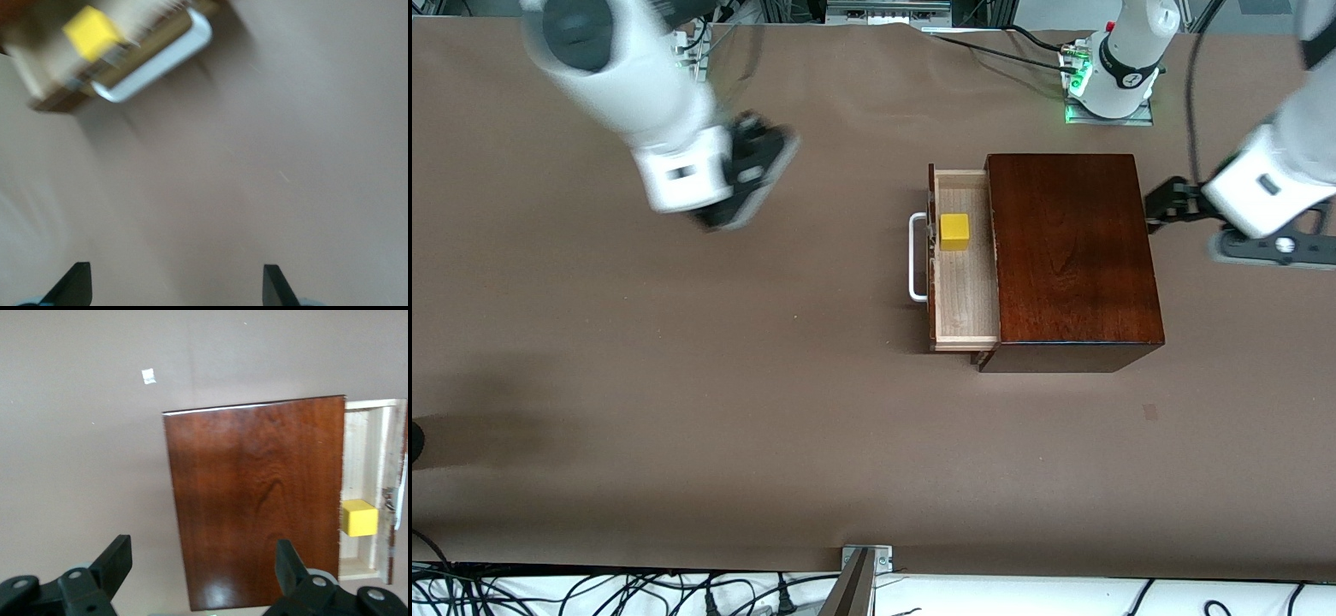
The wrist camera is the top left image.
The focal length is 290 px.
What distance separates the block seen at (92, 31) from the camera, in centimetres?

Close to 37.5 cm.

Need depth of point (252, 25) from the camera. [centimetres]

Estimated at 50.1 cm.

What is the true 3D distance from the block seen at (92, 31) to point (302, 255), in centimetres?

Around 47.1 cm.

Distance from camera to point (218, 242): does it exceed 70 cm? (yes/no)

No.

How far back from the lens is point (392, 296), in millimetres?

I'd estimate 473 mm.

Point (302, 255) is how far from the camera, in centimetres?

Depth: 50.0 cm.

